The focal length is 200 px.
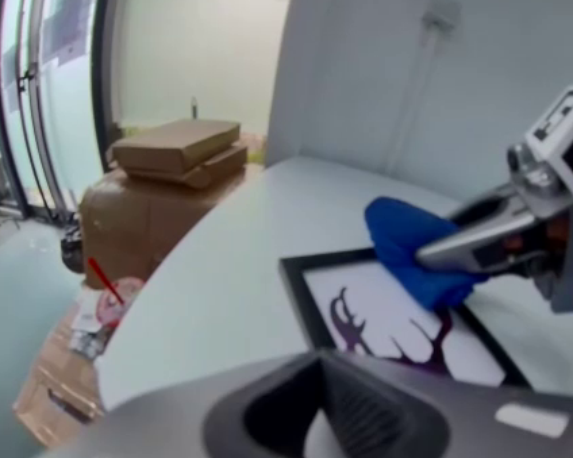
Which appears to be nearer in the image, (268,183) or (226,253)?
(226,253)

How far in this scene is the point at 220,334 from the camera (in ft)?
0.399

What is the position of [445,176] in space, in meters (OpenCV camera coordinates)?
(0.465, -0.170, 0.496)

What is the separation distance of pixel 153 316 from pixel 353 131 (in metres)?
0.570

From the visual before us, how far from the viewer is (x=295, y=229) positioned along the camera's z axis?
0.776 ft

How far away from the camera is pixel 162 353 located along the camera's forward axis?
4.14 inches

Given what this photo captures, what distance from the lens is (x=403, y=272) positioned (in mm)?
163

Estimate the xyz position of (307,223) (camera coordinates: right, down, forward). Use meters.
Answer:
(0.025, -0.007, 0.250)

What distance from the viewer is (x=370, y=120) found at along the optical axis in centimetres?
48.6

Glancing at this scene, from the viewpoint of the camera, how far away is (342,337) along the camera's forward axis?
0.117 m

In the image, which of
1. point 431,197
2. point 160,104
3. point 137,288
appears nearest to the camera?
point 137,288

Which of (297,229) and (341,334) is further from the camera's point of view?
(297,229)

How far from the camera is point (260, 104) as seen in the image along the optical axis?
0.772 m

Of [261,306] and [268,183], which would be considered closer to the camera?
[261,306]

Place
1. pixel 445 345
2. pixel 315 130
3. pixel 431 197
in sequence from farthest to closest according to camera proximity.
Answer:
pixel 315 130, pixel 431 197, pixel 445 345

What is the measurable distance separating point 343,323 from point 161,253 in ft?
1.265

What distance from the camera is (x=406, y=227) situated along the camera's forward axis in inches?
6.27

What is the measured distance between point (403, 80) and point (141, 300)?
65.4 centimetres

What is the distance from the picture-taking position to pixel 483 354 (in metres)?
0.098

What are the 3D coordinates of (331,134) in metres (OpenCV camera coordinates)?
(0.117, -0.259, 0.525)

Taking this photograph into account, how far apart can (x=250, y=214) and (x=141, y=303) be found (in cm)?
15.5

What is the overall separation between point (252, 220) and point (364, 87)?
0.472m

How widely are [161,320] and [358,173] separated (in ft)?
1.640
